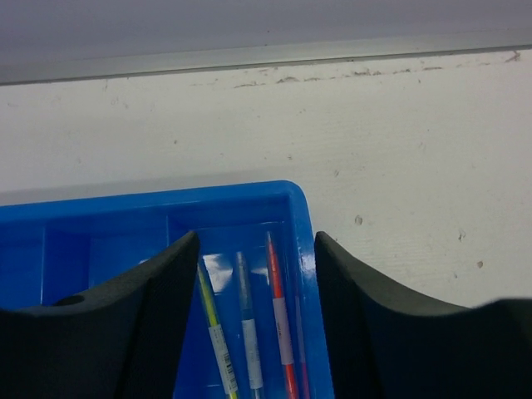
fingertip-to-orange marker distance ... 11.4 cm.
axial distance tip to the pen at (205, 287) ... 4.0 cm.
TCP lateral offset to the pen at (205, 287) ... Left: 4.3 cm.
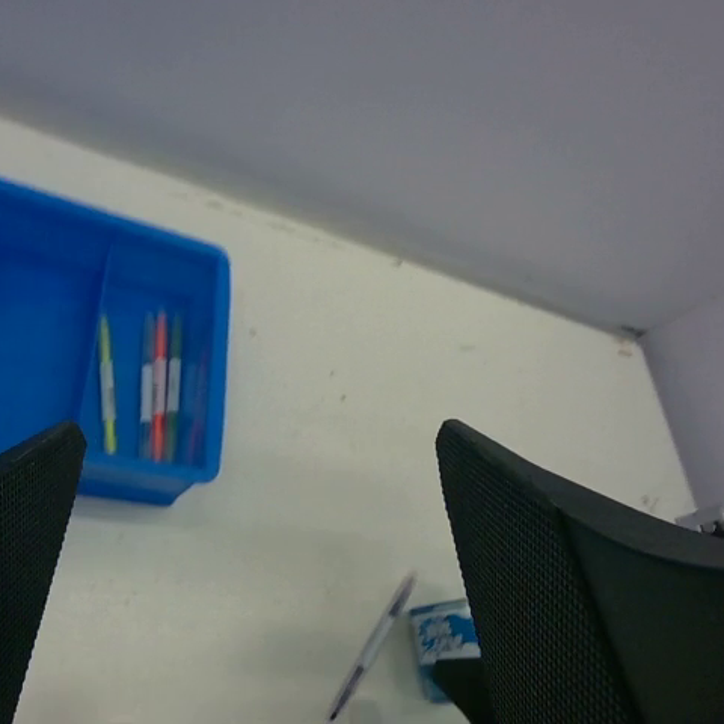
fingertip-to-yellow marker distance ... 33.9 cm.
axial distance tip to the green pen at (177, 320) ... 29.1 cm.
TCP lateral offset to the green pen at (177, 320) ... Left: 8.4 cm.
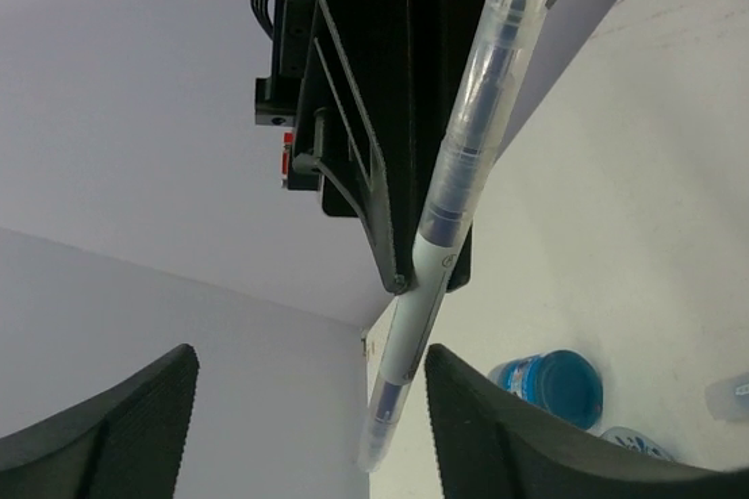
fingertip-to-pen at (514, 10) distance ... 10.3 cm.
